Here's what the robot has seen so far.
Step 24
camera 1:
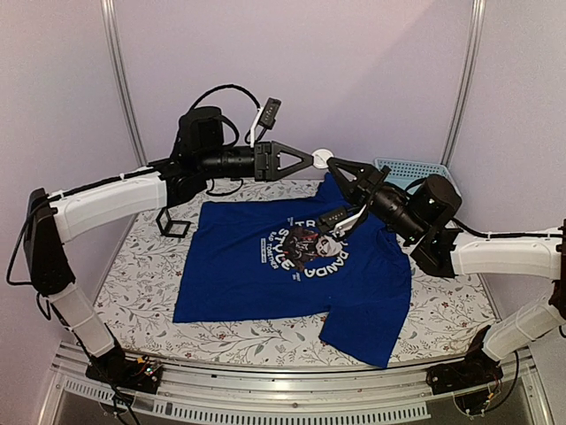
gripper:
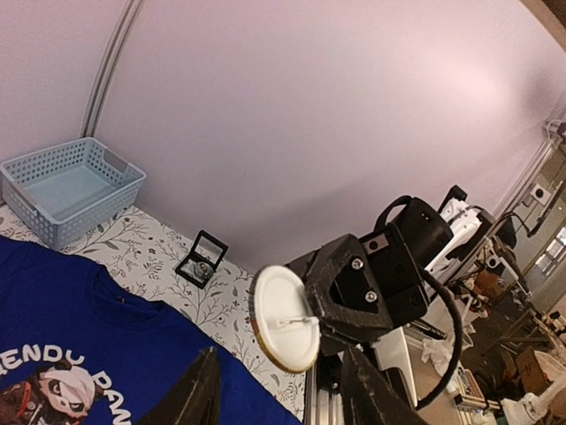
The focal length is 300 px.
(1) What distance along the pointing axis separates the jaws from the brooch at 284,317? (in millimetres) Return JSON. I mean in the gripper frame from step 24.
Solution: {"estimate_mm": 14}
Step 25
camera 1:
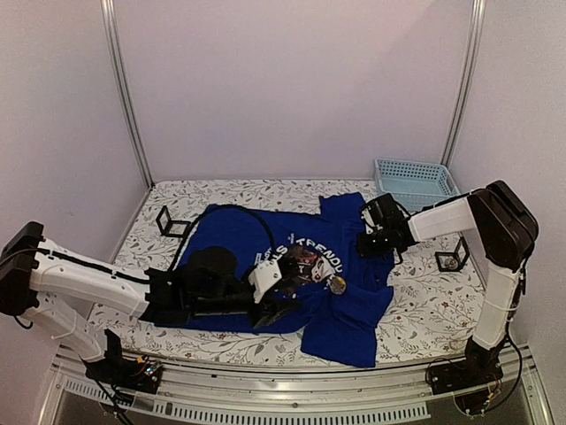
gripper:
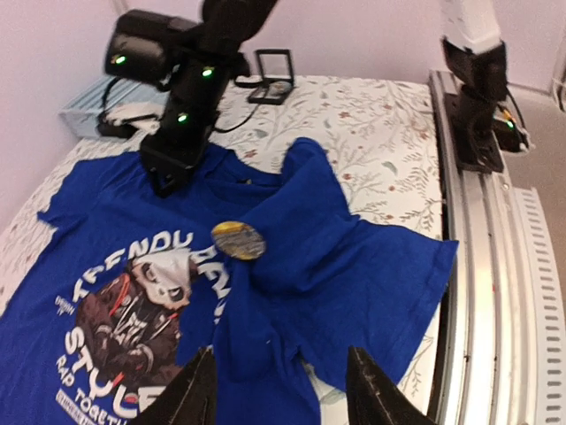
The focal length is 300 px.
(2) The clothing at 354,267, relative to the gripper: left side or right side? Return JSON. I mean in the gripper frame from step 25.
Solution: {"estimate": "right"}
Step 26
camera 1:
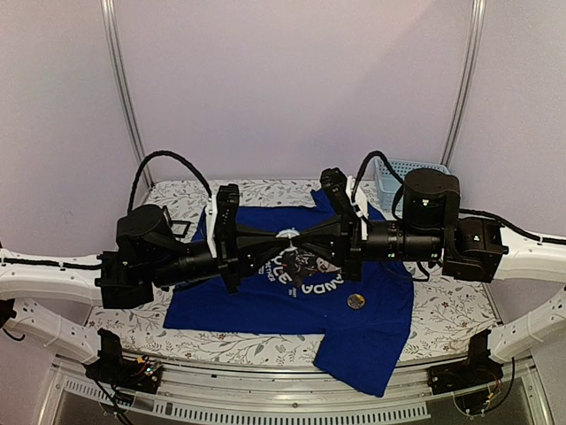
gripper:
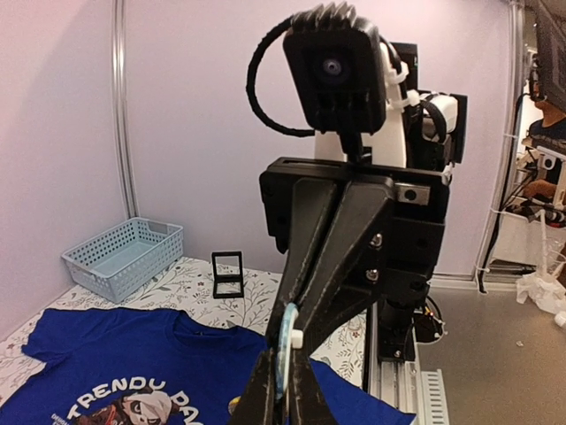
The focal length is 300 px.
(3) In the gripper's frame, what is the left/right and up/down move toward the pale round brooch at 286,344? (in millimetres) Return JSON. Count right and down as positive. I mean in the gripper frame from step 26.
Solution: {"right_mm": 1, "down_mm": -12}
